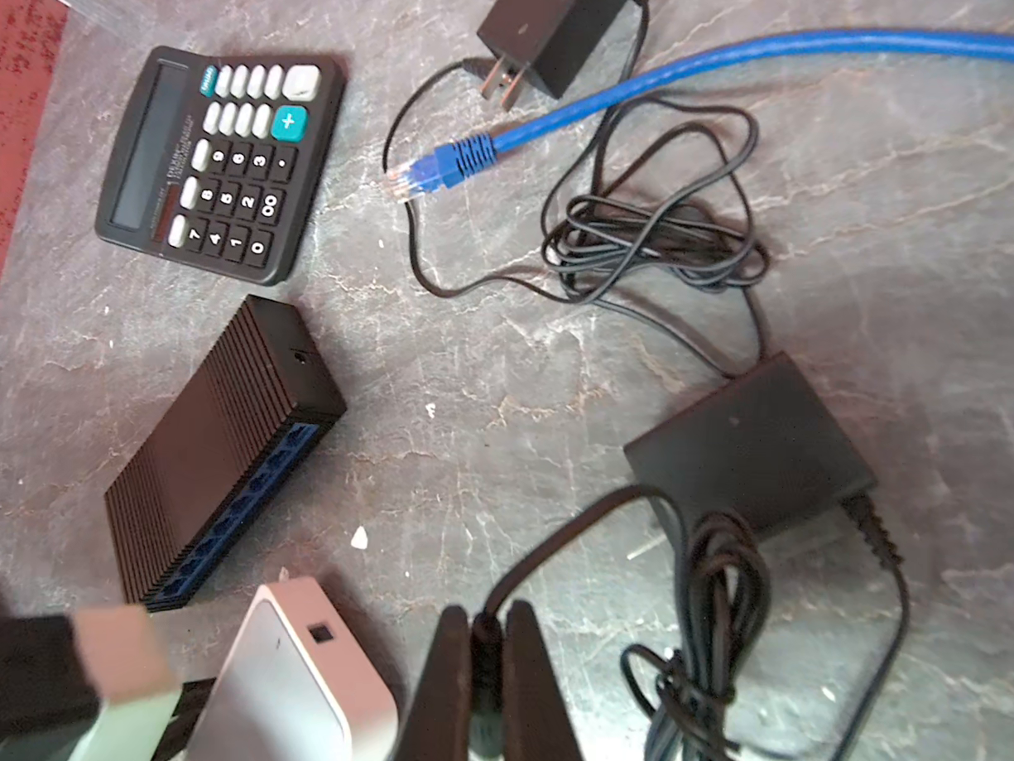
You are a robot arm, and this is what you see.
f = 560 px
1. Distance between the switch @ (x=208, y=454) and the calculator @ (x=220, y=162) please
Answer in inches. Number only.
6.0
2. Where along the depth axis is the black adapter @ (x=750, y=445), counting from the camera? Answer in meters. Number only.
0.139
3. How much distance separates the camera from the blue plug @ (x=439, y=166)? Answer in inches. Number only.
8.3
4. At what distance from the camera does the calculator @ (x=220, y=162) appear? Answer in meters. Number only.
0.313
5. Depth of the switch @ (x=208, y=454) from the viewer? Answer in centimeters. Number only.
25.6
